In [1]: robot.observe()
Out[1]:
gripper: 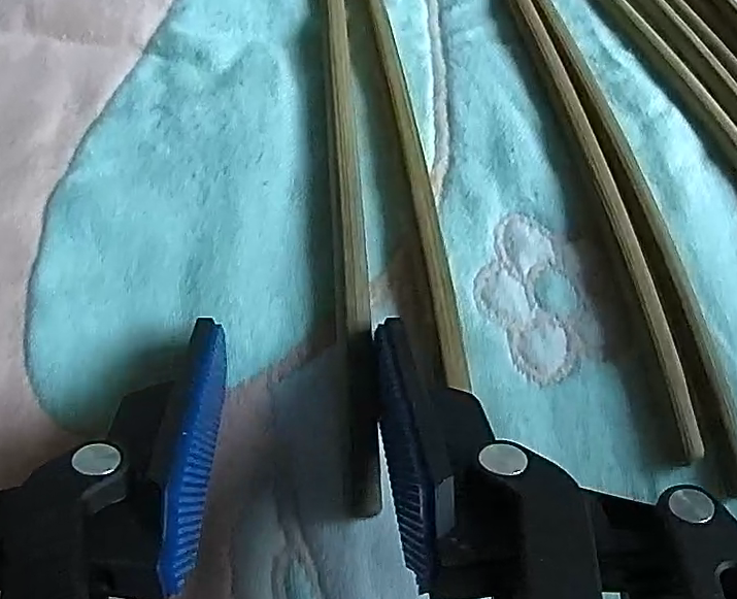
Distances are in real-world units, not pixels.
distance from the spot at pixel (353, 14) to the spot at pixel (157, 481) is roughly 14.7 cm
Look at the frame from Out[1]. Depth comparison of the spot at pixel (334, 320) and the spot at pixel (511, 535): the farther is the spot at pixel (334, 320).
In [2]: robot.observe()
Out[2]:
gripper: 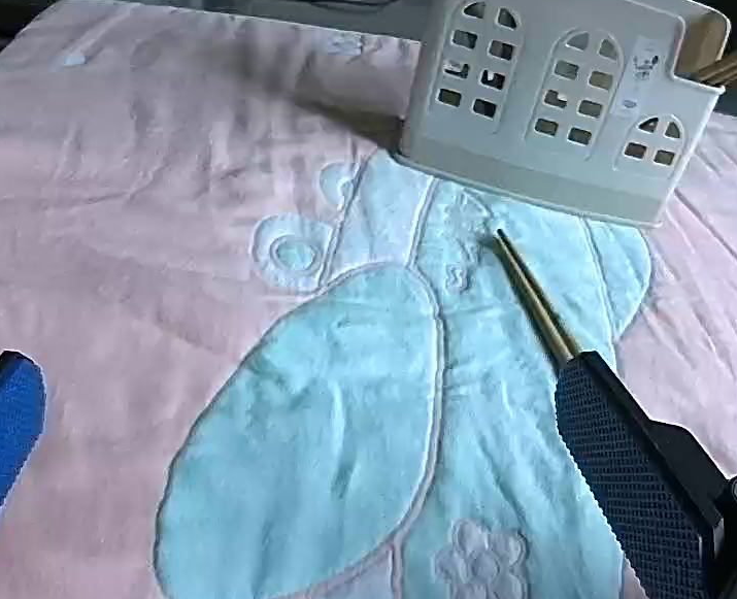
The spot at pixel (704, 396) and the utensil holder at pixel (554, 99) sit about 18.9 cm from each other.
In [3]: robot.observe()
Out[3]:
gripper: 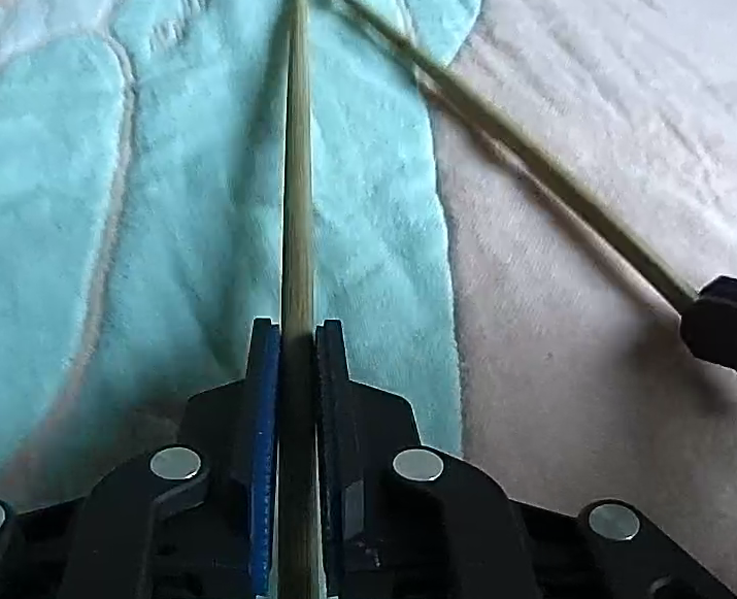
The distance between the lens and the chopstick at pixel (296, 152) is 16.3 cm.
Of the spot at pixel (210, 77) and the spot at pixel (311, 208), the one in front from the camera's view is the spot at pixel (311, 208).
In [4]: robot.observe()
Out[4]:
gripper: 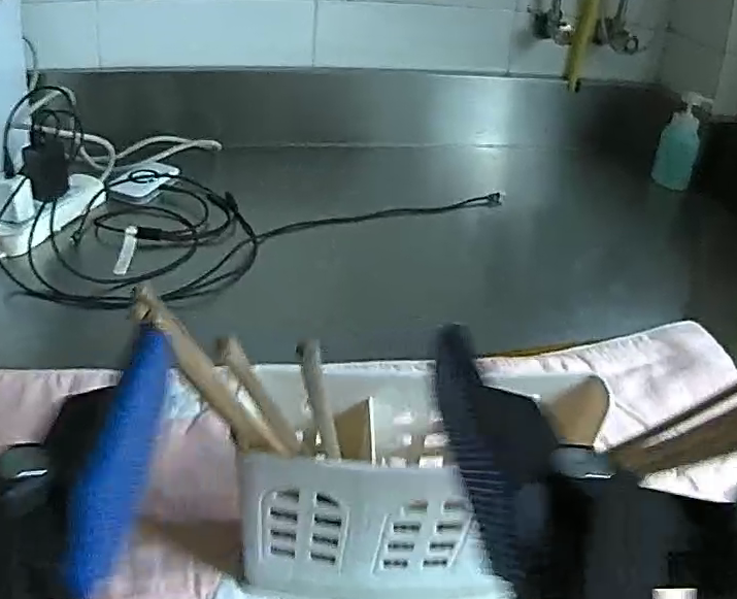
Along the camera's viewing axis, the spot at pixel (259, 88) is 90.0 cm out.
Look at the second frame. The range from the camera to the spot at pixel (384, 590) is 21.2 cm.
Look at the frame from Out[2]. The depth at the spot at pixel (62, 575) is 18.3 cm.
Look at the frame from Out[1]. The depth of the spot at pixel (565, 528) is 7.1 cm.
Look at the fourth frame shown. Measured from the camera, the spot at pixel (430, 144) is 101.3 cm away.
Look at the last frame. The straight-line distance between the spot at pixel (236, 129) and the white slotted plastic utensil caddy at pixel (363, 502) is 74.9 cm.
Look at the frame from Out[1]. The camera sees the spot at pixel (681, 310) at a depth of 13.9 cm.
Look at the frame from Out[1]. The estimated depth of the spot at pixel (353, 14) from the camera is 17.4 cm.
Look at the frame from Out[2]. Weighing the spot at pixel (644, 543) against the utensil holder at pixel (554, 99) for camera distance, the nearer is the spot at pixel (644, 543).
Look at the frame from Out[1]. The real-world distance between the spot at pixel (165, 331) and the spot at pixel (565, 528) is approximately 9.1 cm.
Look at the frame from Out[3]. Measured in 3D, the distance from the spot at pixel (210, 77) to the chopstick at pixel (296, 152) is 5.2 cm.
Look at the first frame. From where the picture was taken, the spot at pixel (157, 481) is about 7.6 cm away.
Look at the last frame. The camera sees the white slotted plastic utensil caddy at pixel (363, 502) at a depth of 29.3 cm.
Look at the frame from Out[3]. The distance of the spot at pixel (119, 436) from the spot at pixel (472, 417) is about 8.0 cm.
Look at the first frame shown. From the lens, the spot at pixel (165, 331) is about 13.0 cm away.
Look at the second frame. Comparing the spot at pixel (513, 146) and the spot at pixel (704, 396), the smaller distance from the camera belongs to the spot at pixel (704, 396).
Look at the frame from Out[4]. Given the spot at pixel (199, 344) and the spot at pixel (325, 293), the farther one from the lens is the spot at pixel (325, 293).
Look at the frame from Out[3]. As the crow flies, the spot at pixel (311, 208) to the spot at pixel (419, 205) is 3.7 cm.
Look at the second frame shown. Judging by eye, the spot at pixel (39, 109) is 35.9 cm from the camera.
